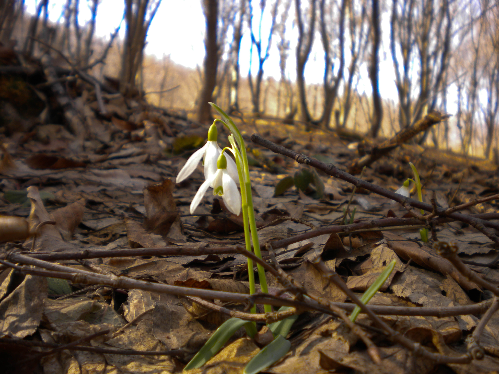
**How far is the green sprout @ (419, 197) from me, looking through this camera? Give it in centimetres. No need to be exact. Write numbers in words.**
thirty-eight centimetres

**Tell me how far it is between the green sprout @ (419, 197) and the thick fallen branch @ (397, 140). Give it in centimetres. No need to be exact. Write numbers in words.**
twenty centimetres

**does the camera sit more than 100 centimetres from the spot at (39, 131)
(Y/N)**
N

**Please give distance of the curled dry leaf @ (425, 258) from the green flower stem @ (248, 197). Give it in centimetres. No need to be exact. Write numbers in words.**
sixteen centimetres

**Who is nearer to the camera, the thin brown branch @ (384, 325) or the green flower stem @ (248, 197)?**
the thin brown branch

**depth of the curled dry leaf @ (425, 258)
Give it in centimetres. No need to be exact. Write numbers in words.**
thirty-one centimetres

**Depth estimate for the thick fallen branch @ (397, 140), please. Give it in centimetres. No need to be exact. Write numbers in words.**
fifty-six centimetres

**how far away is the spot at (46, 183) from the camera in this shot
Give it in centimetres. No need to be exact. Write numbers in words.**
fifty-two centimetres

